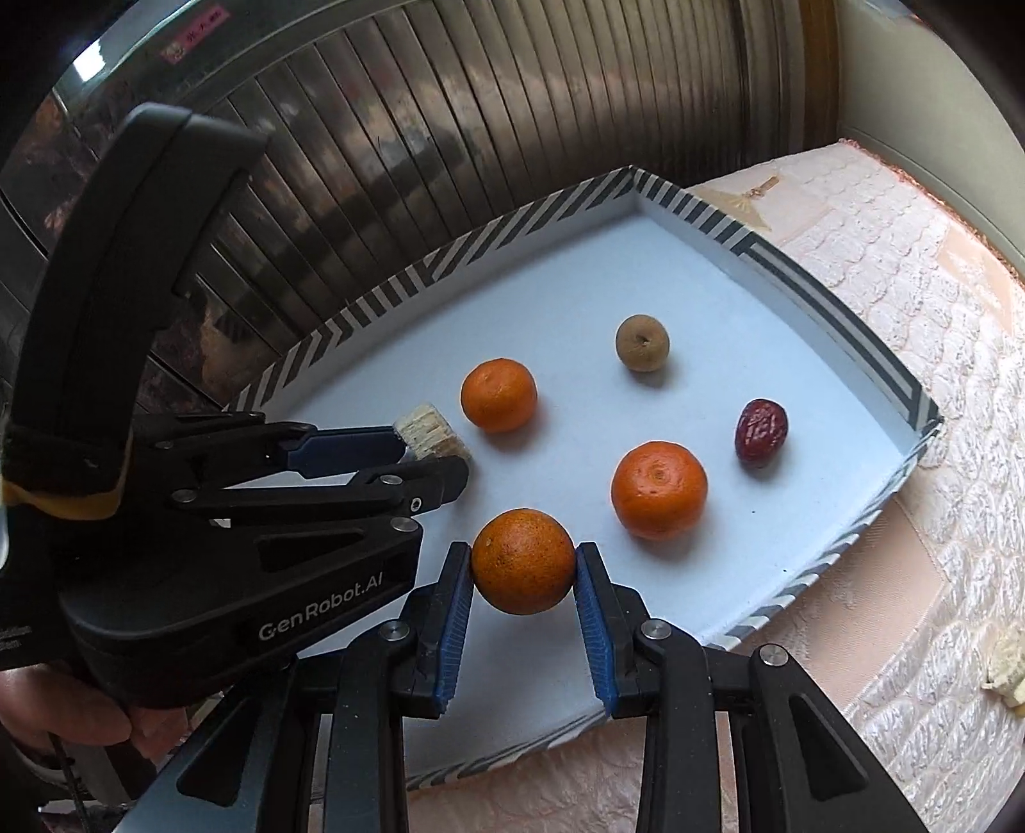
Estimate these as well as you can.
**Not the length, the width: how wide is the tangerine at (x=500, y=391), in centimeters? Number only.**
3

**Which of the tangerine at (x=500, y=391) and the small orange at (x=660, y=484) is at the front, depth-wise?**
small orange

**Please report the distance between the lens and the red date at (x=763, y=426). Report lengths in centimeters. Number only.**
13

